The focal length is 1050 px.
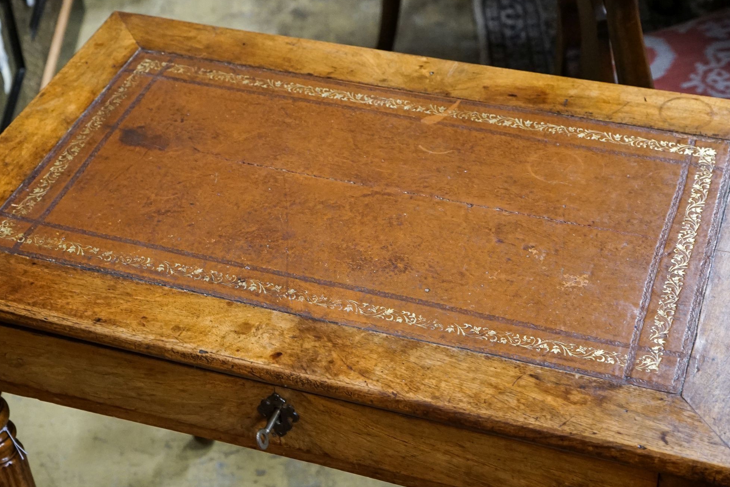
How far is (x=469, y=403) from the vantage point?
3.20 feet

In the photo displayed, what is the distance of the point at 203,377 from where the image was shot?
42.8 inches

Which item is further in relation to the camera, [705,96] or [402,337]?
[705,96]

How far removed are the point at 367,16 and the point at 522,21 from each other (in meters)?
0.43

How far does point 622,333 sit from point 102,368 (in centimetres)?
55

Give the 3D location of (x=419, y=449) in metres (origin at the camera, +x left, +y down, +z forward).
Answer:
(-0.05, 0.21, 1.05)

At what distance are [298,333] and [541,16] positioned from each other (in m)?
2.04

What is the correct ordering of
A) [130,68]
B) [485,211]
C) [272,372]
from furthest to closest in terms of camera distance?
[130,68] → [485,211] → [272,372]

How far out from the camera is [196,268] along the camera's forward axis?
113cm

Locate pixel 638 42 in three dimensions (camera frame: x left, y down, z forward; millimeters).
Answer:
(-397, -292, 1528)

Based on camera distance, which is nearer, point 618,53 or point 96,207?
point 96,207

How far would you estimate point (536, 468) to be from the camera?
1.01 meters

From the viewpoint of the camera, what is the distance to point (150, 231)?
3.86 feet

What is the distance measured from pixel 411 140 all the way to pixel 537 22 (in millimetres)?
1665

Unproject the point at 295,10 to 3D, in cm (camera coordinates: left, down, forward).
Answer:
(20, -66, 297)

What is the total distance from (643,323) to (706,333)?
60mm

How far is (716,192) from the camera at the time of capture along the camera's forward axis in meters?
1.20

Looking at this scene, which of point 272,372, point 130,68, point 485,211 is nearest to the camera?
point 272,372

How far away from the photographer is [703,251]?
1132mm

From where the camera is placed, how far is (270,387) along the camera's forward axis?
1.07 meters

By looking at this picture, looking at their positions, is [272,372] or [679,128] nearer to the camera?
[272,372]

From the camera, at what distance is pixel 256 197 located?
122 cm

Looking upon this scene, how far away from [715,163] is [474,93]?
1.04 feet
